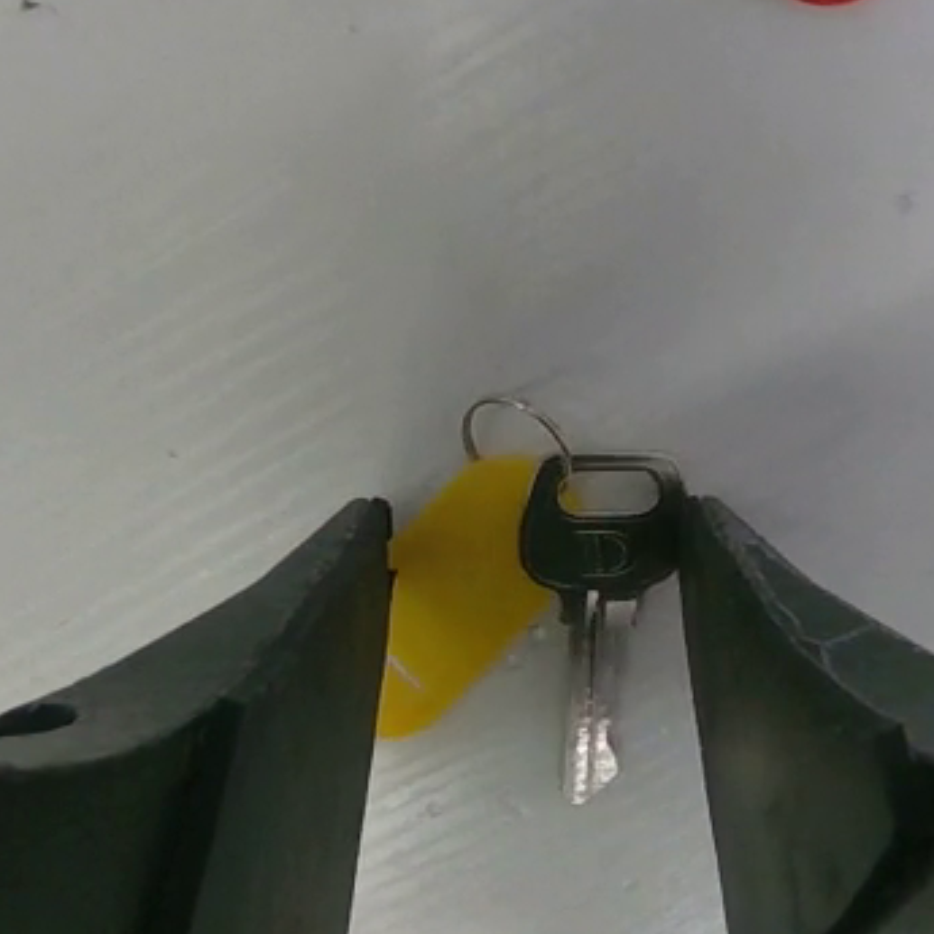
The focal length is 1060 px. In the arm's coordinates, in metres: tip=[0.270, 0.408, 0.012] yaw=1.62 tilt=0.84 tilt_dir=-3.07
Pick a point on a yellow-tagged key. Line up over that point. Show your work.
Yellow-tagged key: pixel (469, 599)
Where the gripper would land: (536, 518)
Offset right in the picture ≈ -0.010 m
Offset up in the picture ≈ -0.013 m
Picture right, in the arm's axes = (cos(yaw), sin(yaw)) = (cos(1.62), sin(1.62)) = (-0.049, 0.999)
Picture up, in the arm's axes = (-sin(yaw), cos(yaw)) = (-0.999, -0.049)
Move = offset right × picture right + offset up × picture up = -0.010 × (-0.049, 0.999) + (-0.013) × (-0.999, -0.049) = (0.013, -0.009) m
Target = tip + move = (0.270, 0.408) + (0.013, -0.009) = (0.283, 0.399) m
Length of the move = √(0.013² + (-0.009)²) = 0.016 m
Lined up before moving (within 0.02 m)? 0.016 < 0.02, so yes
